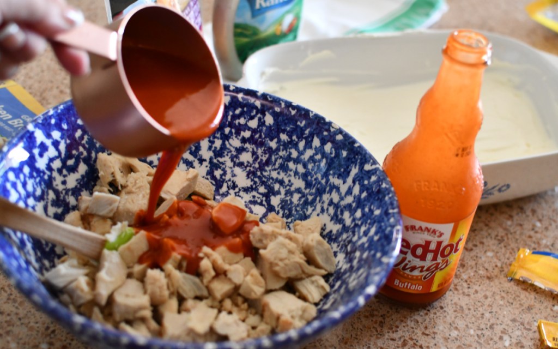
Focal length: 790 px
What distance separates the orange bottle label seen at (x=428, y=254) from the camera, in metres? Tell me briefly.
Measured from the camera, the orange bottle label seen at (x=428, y=254) is 0.522m away.
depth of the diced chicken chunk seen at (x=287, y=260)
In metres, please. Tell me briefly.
From the viewpoint of this photo, the diced chicken chunk seen at (x=287, y=260) is 0.512m away.
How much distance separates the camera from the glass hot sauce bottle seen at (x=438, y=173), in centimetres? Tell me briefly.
The z-distance from the camera to the glass hot sauce bottle seen at (x=438, y=173) is 51.3cm.
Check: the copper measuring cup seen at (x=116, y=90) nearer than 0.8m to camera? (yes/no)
yes
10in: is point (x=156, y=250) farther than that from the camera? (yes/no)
yes
